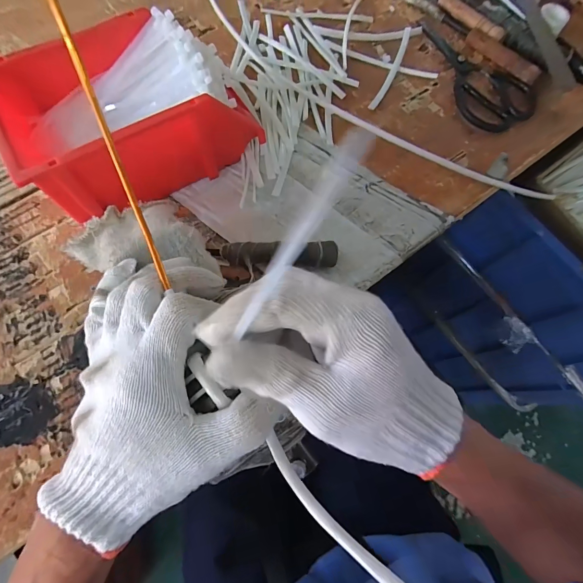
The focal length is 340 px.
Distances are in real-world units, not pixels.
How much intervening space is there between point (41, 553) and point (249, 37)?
2.084 ft

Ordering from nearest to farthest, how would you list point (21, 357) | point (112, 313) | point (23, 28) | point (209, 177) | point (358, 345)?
point (358, 345)
point (112, 313)
point (21, 357)
point (209, 177)
point (23, 28)

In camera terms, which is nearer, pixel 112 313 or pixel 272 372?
pixel 272 372

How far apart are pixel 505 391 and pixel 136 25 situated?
1.090 meters

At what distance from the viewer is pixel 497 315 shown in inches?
30.52

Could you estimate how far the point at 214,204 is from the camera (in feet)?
1.380

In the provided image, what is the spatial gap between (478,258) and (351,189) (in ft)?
1.341

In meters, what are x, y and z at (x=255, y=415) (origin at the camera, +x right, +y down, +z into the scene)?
(-0.020, 0.070, 0.193)

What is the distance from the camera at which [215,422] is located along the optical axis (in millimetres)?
192

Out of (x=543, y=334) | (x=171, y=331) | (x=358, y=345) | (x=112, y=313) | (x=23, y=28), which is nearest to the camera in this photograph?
(x=358, y=345)

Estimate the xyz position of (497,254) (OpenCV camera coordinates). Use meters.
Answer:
(0.396, -0.071, 0.658)

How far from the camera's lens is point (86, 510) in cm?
18.3

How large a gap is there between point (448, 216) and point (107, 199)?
0.400 meters

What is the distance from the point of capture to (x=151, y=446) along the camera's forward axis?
18.5 centimetres

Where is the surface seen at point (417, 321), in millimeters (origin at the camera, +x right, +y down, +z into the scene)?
(399, 95, 1087)

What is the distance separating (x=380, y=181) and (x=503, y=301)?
0.449m

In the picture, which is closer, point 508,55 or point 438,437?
point 438,437

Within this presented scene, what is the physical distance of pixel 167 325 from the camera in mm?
194

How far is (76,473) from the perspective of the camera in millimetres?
192

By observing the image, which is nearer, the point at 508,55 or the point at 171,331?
the point at 171,331

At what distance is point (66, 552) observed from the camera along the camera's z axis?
0.181m

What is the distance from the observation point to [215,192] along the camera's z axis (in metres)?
0.426

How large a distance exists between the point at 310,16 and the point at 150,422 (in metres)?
0.637
